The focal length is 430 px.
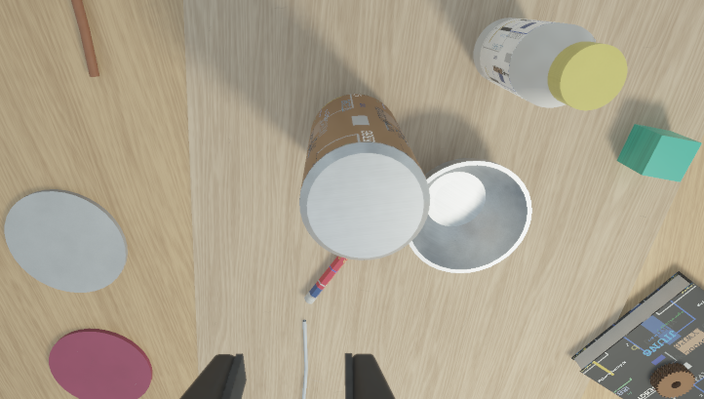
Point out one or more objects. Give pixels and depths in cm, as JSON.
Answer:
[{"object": "bowl", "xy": [472, 216], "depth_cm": 35.3}, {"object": "bottle", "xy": [550, 63], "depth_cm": 21.3}, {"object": "cube", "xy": [658, 152], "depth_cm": 30.8}, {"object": "pencil", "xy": [325, 279], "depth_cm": 36.9}, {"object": "can", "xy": [362, 181], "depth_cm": 20.8}, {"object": "coaster", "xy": [65, 241], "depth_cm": 34.9}]

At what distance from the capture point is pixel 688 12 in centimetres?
29.8

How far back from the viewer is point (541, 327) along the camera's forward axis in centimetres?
41.1

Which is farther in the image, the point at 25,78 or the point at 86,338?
the point at 86,338

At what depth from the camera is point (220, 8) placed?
283 mm

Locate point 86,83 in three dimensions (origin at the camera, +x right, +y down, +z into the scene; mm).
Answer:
(-191, -83, 300)

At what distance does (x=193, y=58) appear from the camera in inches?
11.63

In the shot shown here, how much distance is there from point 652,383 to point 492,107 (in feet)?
1.028

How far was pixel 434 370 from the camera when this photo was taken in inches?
16.90

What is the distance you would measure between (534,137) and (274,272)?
0.779 feet

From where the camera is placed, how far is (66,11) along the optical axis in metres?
0.280

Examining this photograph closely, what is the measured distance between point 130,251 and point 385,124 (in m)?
0.253

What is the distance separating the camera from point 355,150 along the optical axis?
203mm

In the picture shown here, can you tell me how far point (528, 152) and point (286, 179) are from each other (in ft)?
0.619

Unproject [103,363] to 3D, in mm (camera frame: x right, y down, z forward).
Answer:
(-238, 157, 407)

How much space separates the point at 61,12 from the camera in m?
0.280
